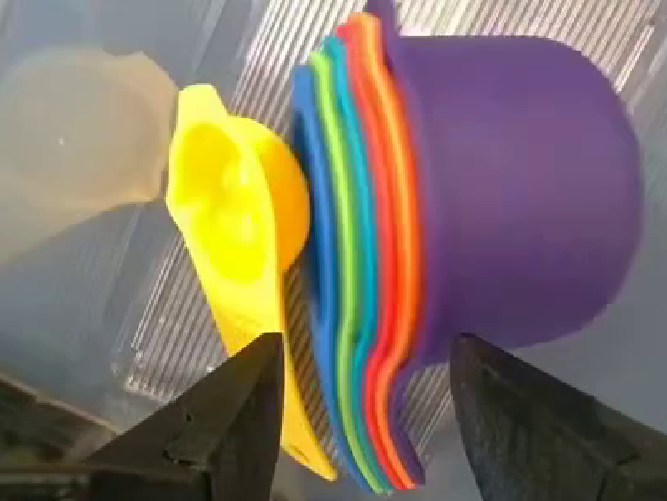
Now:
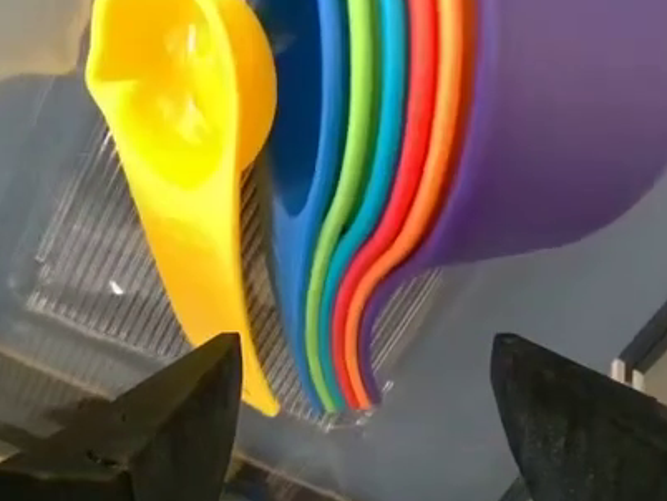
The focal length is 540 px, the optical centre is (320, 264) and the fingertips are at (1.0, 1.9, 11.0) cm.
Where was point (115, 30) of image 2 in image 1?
[186, 167]
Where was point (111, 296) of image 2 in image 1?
[191, 376]
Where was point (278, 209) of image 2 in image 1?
[312, 316]
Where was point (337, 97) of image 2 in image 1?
[330, 219]
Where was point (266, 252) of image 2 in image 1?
[310, 355]
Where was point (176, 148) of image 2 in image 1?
[233, 254]
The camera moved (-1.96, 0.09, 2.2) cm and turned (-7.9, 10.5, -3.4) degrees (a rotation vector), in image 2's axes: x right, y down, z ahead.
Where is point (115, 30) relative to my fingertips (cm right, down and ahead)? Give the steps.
Match in image 1: (186, 167)
Lens distortion: small
Without the rotation = (186, 167) rotated by (7.9, -10.5, 3.4) degrees = (76, 66)
Disparity in x = 76 - 115 = -39 px
Pixels from centre = 76 - 320 = -244 px
Depth = (focal length * move right - pixels from centre * move ahead) / disparity = (540 * (-1.96) - (-244) * 2.2) / (-39) = (-1058.4 - (-536.8)) / (-39) = -521.6 / (-39) = 13.4 cm
Right of the camera = (x - centre x) * depth / focal length = (115 - 320) * 13.4 / 540 = -5.1 cm
Down from the camera = (y - centre y) * depth / focal length = (30 - 264) * 13.4 / 540 = -5.8 cm
From the fingertips = (right, down, depth) - fingertips = (-5.1, -5.8, 13.4) - (1.0, 1.9, 11.0) = (-6.1, -7.7, 2.4) cm
Between the fingers? no
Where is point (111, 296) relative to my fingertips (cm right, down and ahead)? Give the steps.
Match in image 1: (191, 376)
Lens distortion: small
Without the rotation = (191, 376) rotated by (7.9, -10.5, 3.4) degrees = (79, 293)
Disparity in x = 79 - 111 = -32 px
Pixels from centre = 79 - 320 = -241 px
Depth = (focal length * move right - pixels from centre * move ahead) / disparity = (540 * (-1.96) - (-241) * 2.2) / (-32) = (-1058.4 - (-530.2)) / (-32) = -528.2 / (-32) = 16.5 cm
Right of the camera = (x - centre x) * depth / focal length = (111 - 320) * 16.5 / 540 = -6.4 cm
Down from the camera = (y - centre y) * depth / focal length = (296 - 264) * 16.5 / 540 = 1.0 cm
From the fingertips = (right, down, depth) - fingertips = (-6.4, 1.0, 16.5) - (1.0, 1.9, 11.0) = (-7.4, -0.9, 5.5) cm
Between the fingers? no
